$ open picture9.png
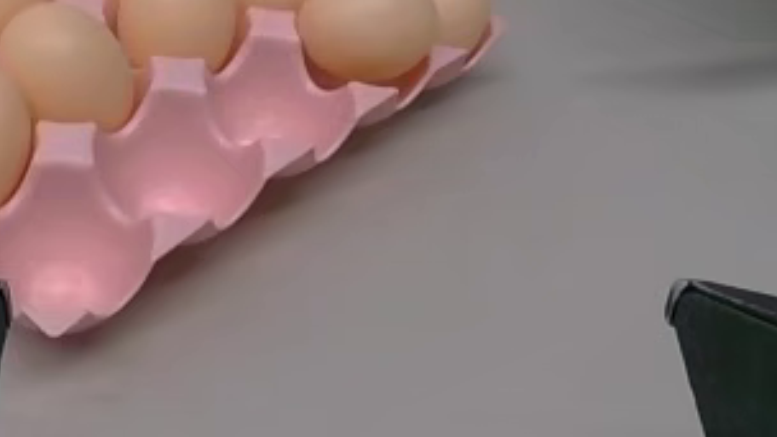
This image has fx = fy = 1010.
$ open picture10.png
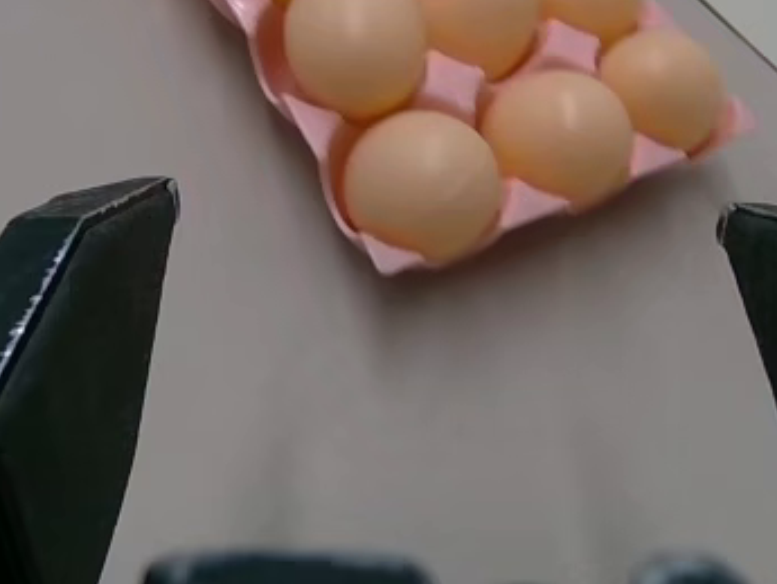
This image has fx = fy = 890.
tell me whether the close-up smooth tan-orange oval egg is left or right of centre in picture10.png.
right
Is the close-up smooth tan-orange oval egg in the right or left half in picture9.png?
left
